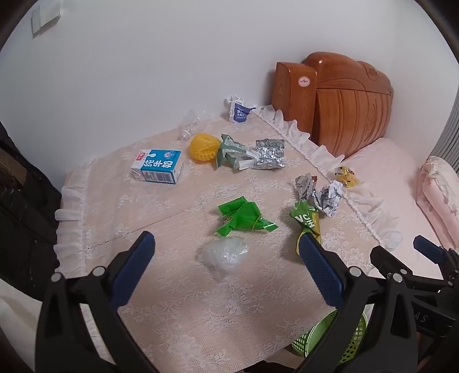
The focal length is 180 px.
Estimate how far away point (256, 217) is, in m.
0.278
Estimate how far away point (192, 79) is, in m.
0.429
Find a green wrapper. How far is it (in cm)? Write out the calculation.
Position in the image: (244, 215)
Endpoints: (243, 197), (247, 230)
Size in pixels = sqrt((247 - 243)^2 + (230 - 197)^2) = 33 px
True size ≈ 5.5 cm
Depth = focal length * true size / size in pixels = 180 * 5.5 / 33 = 30.0 cm
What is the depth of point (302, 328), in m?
0.184
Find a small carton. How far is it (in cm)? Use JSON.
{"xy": [153, 165], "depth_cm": 34.9}
